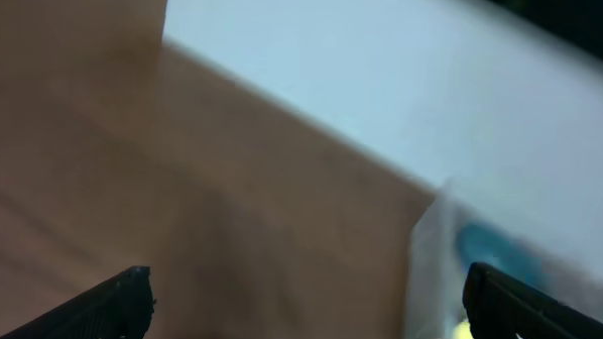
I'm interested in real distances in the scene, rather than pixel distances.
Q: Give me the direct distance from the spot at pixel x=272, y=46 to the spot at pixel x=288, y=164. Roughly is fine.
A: 0.29 meters
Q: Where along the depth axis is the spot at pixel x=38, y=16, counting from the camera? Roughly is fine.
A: 0.54 meters
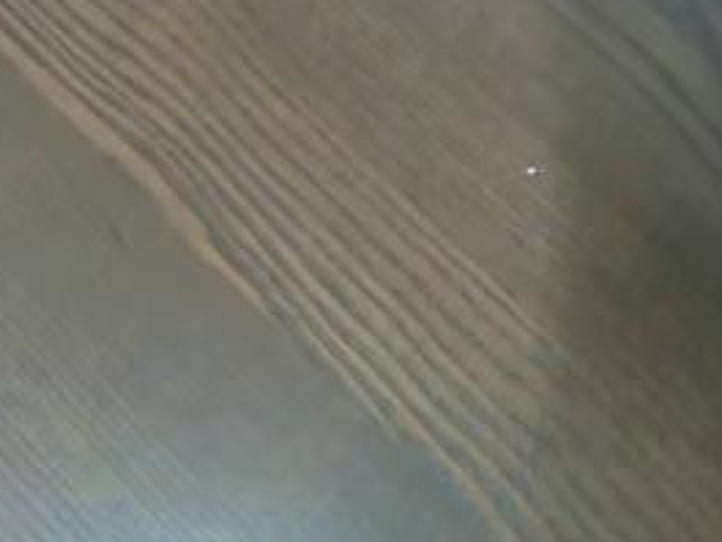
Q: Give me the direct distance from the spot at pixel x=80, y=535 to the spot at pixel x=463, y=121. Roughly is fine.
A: 0.24 meters
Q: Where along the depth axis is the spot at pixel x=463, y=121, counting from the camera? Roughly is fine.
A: 0.42 meters
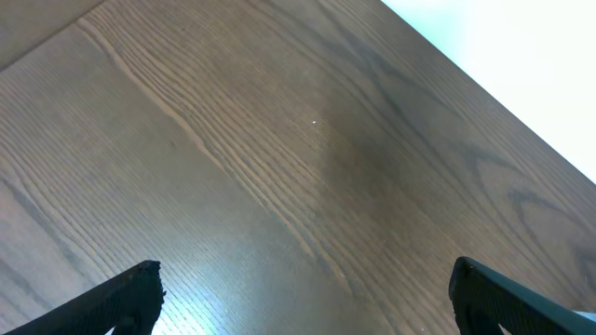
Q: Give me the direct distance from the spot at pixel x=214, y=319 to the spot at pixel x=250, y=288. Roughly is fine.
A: 0.05 meters
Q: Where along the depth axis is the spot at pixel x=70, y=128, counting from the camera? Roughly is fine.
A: 0.38 meters
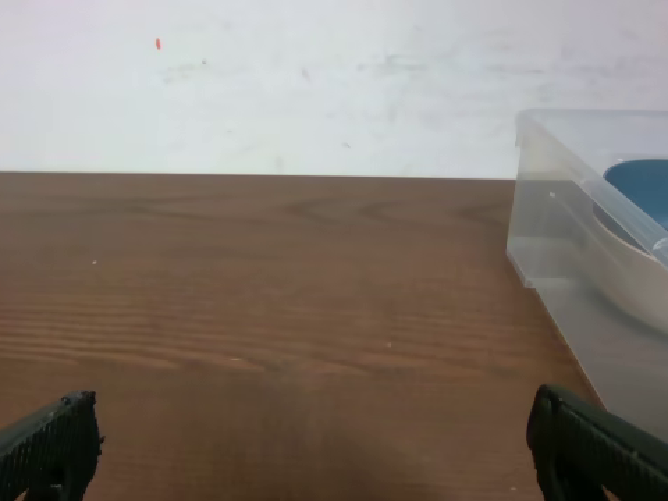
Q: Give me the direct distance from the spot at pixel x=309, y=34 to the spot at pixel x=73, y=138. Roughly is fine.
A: 0.34 meters
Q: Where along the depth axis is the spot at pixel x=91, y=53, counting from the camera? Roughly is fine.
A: 0.53 meters
